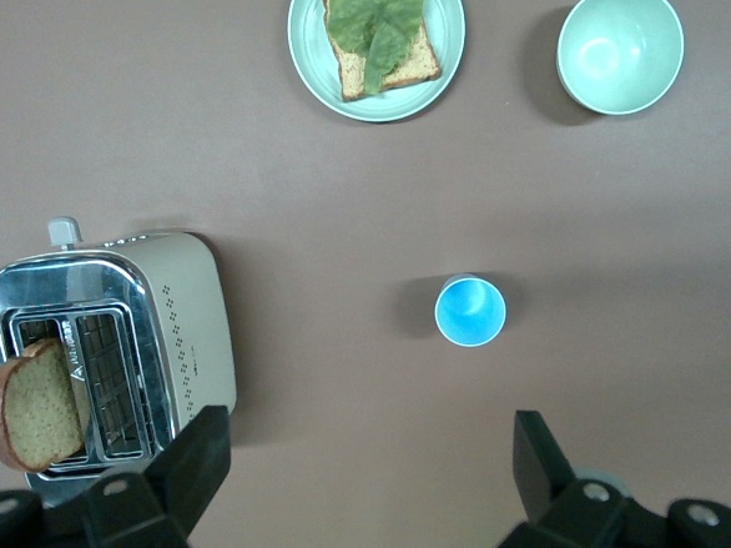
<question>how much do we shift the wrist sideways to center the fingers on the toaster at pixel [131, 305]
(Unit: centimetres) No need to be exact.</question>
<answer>Left by 23 cm.</answer>
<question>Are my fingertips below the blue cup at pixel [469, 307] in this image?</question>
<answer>Yes.</answer>
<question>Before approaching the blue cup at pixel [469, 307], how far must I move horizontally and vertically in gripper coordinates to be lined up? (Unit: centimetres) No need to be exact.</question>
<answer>Right by 9 cm, down by 4 cm.</answer>
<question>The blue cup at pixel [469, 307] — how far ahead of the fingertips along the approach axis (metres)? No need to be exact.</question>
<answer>Approx. 0.44 m.</answer>
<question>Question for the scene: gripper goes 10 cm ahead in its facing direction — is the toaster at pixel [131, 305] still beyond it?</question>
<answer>Yes.</answer>
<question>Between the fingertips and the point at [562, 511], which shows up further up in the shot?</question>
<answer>The fingertips.</answer>
